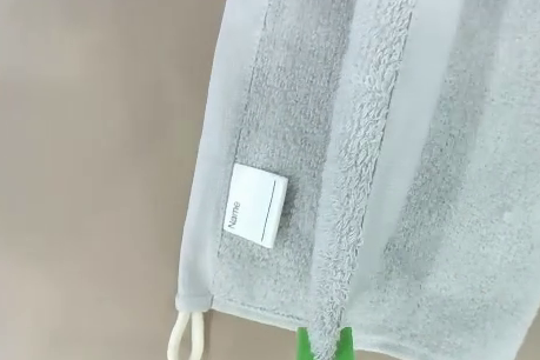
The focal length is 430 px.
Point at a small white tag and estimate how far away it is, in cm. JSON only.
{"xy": [260, 205], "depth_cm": 18.2}
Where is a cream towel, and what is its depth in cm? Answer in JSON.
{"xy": [445, 186], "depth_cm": 17.7}
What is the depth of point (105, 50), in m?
0.162
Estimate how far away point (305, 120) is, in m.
0.171
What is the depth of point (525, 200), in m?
0.178
